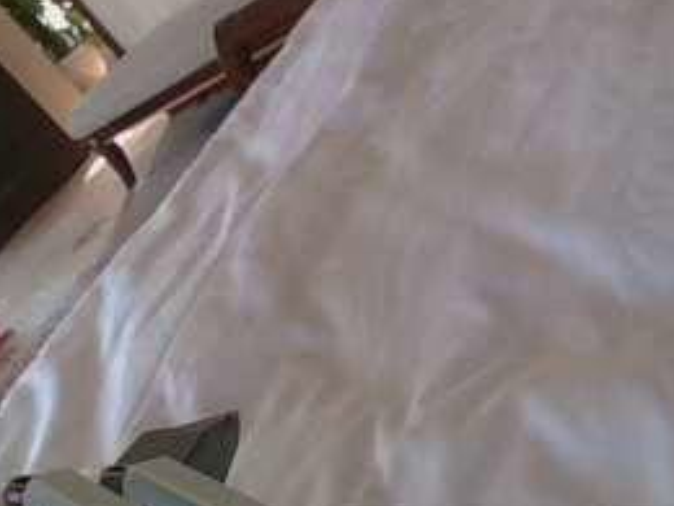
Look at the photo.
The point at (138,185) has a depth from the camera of 14 feet.
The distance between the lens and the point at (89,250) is 13 feet.
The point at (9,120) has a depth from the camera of 17 feet.
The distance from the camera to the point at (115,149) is 14 feet.
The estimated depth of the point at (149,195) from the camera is 13 feet.
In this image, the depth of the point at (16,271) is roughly 14 feet.
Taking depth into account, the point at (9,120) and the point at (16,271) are 4 feet apart.
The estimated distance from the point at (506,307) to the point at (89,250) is 12 feet.
